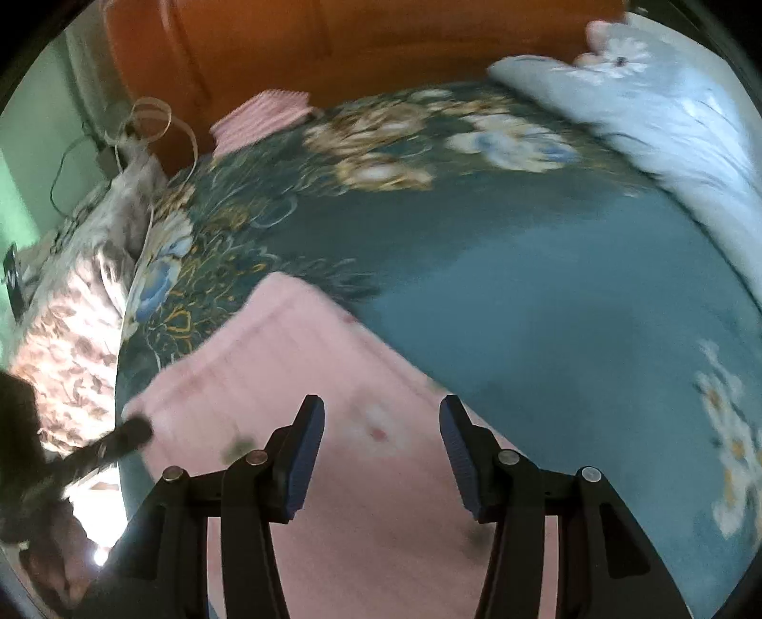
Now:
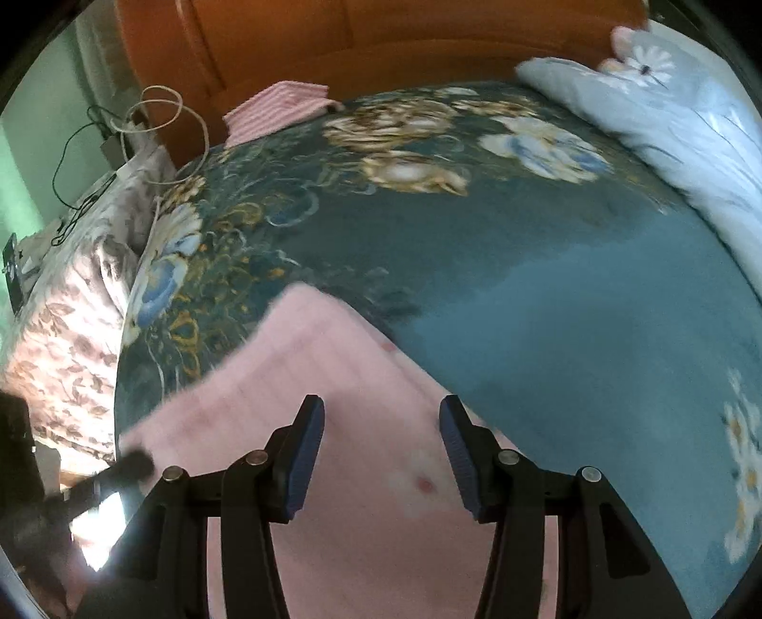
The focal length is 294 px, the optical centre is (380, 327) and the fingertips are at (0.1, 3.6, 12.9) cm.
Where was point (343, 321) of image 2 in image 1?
[315, 304]
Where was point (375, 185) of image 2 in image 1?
[349, 186]
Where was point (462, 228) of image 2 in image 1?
[426, 219]
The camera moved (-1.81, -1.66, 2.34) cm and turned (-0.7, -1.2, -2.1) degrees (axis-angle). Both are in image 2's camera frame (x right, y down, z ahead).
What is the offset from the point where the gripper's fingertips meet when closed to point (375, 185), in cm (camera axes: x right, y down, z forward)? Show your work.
Same point in image 1: (349, 186)
Lens distortion: too large to triangulate
Depth ≈ 27.0 cm
Right of the camera ≈ -0.4 cm
Down from the camera ≈ -14.3 cm
Offset = (right, down, depth) - fingertips = (-0.4, -14.3, 27.0) - (0.1, 3.6, 12.9) = (-0.5, -17.9, 14.1) cm
Between the fingers? no
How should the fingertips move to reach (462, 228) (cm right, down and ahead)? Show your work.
Same point in image 1: (426, 219)
Lens distortion: too large to triangulate
Depth ≈ 22.1 cm
Right of the camera ≈ 6.7 cm
Down from the camera ≈ -8.0 cm
Offset = (right, down, depth) - fingertips = (6.7, -8.0, 22.1) - (0.1, 3.6, 12.9) = (6.6, -11.6, 9.2) cm
Between the fingers? no
